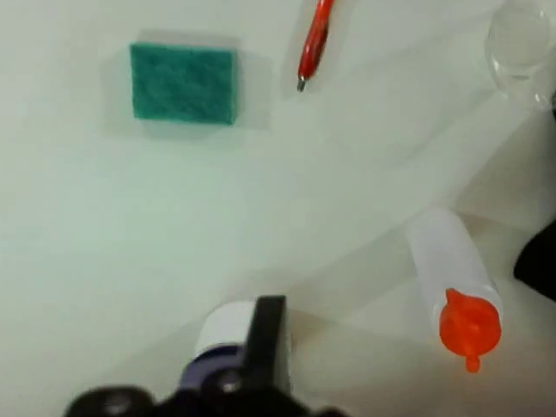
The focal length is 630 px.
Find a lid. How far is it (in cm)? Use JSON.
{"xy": [471, 329], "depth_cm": 40.7}
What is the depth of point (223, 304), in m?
0.608
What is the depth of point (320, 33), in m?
0.492
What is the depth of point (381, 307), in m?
0.619
